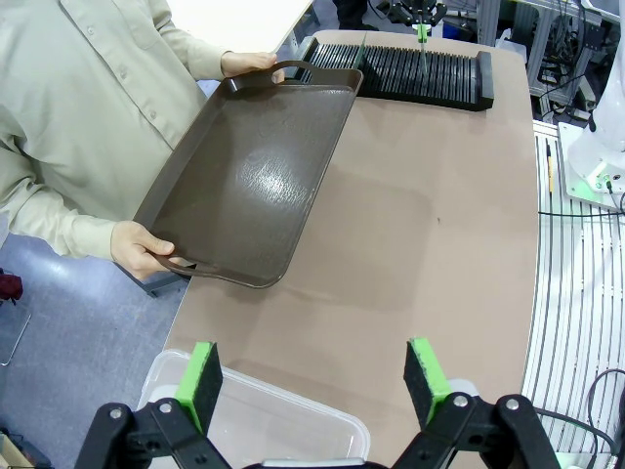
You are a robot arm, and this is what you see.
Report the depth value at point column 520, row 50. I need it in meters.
1.34
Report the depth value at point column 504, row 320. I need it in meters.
0.49
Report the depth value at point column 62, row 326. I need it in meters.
1.63
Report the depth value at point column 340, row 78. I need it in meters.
0.55
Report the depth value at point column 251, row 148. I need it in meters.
0.55
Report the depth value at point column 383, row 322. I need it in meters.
0.53
